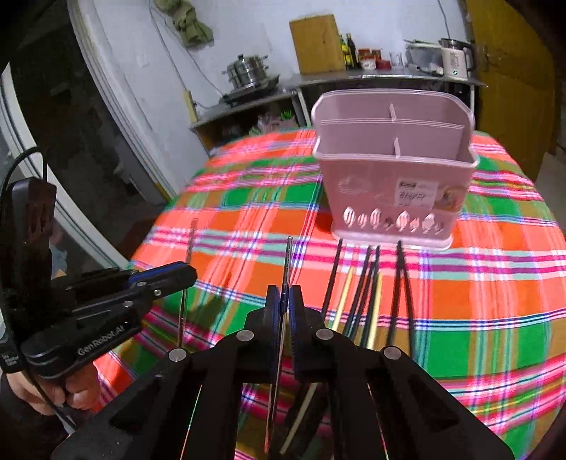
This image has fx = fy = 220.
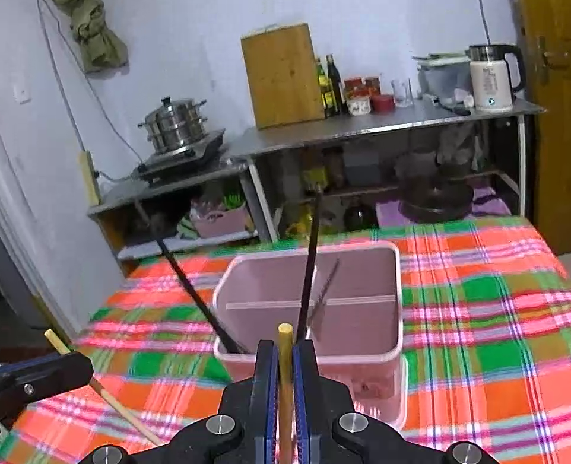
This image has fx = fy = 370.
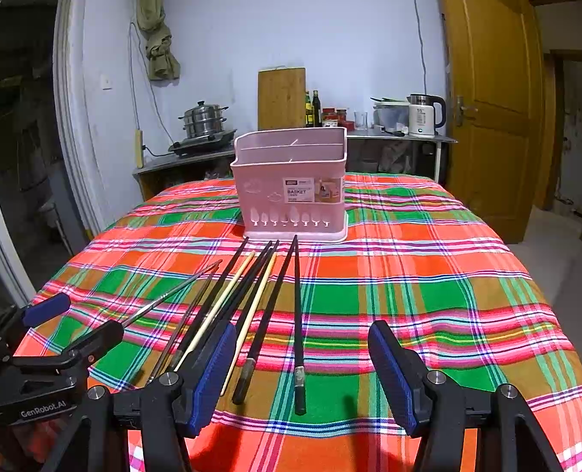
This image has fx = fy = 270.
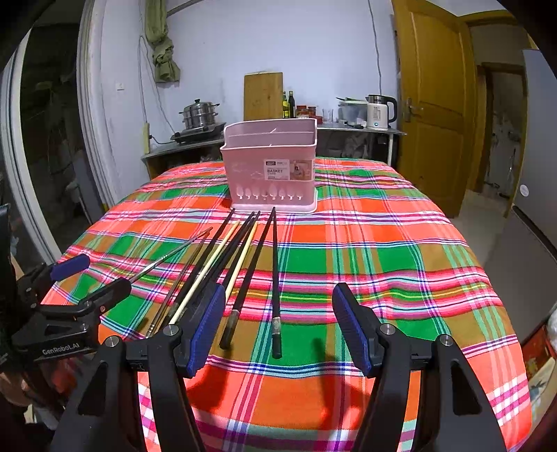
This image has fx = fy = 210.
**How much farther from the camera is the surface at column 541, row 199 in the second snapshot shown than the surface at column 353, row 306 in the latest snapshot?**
45.1 inches.

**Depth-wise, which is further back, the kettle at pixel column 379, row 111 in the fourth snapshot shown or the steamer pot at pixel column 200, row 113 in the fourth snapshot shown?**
The steamer pot.

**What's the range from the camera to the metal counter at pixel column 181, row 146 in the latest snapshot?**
49.6 inches.

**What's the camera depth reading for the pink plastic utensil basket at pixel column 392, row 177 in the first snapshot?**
6.1 inches.

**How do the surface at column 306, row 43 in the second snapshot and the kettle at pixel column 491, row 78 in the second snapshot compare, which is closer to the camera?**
The kettle at pixel column 491, row 78 in the second snapshot.

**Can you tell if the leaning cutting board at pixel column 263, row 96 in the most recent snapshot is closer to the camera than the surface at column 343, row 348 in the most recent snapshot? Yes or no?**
No.

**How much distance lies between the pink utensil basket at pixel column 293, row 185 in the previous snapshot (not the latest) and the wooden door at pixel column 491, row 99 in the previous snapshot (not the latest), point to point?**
62.7 inches.

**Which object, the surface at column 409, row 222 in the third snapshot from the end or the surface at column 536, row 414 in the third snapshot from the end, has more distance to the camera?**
The surface at column 409, row 222 in the third snapshot from the end.

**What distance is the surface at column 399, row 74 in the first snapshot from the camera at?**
30.0 inches.

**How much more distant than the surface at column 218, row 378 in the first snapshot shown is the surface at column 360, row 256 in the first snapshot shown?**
6.4 inches.

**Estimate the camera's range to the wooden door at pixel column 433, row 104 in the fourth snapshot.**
40.2 inches.

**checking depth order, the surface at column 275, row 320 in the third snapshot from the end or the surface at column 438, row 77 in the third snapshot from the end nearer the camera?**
The surface at column 275, row 320 in the third snapshot from the end.

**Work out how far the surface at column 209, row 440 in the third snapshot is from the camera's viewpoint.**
5.0 inches.

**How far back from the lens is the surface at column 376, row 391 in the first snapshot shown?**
2.3 inches.

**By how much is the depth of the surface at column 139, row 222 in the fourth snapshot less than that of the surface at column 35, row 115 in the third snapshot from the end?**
31.4 inches.

